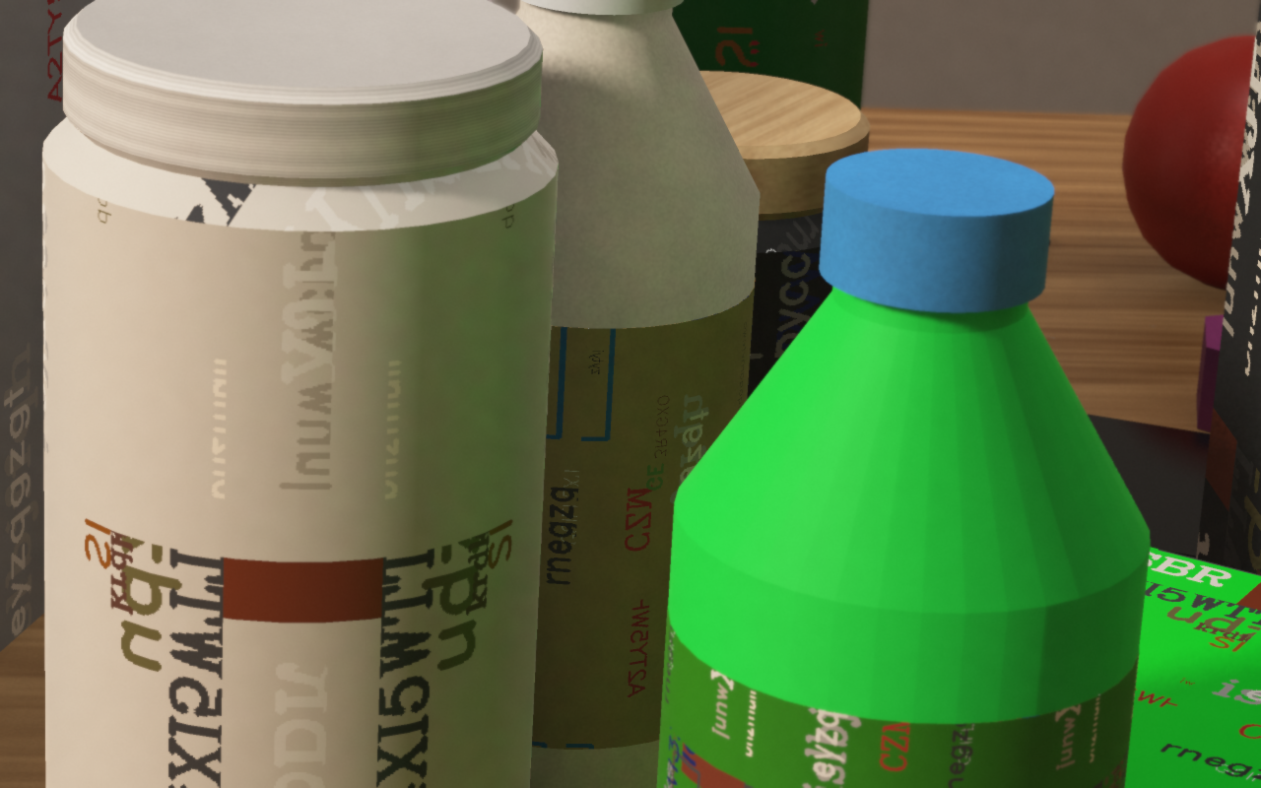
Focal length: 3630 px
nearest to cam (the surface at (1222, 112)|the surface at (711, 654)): the surface at (711, 654)
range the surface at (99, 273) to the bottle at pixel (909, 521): 13.8 cm
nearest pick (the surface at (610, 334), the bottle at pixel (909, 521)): the bottle at pixel (909, 521)
